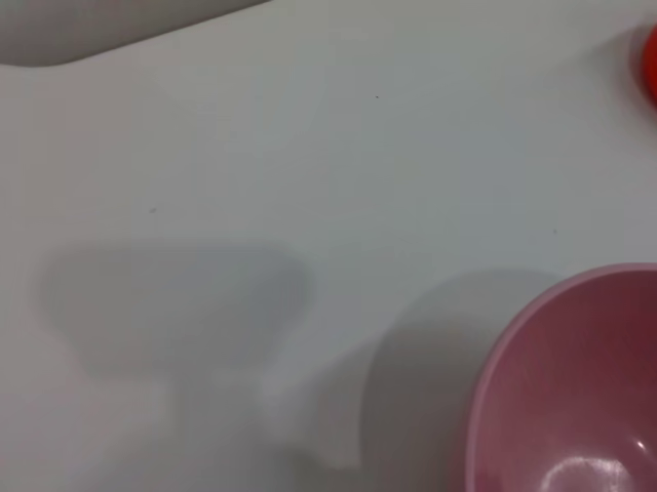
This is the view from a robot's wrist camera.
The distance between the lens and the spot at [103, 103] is 28.8 centimeters.
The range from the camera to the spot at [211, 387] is 23.8 centimeters.
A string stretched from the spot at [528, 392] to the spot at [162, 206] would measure 16.4 centimeters.
